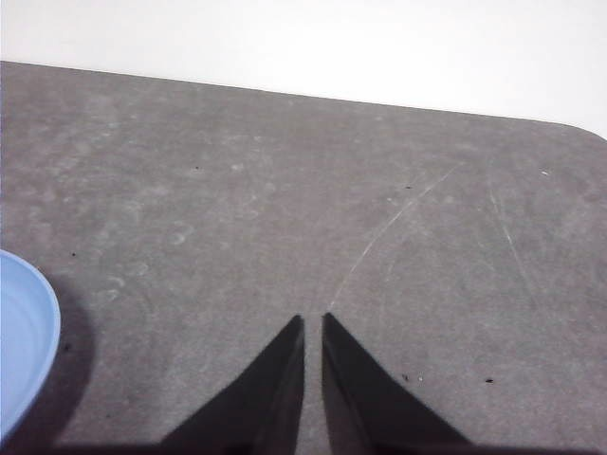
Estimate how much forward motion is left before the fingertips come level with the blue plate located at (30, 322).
The blue plate located at (30, 322) is 10.4 cm ahead.
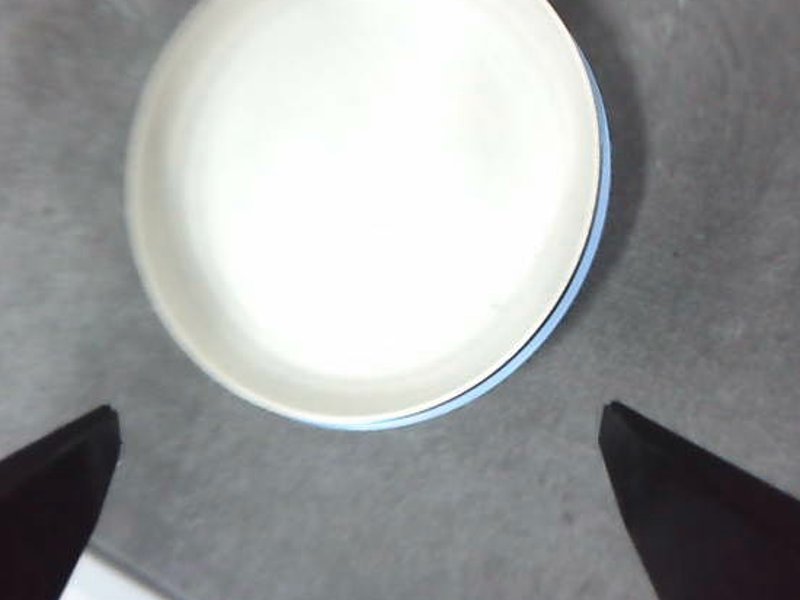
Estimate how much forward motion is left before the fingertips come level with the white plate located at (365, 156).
The white plate located at (365, 156) is 18.8 cm ahead.
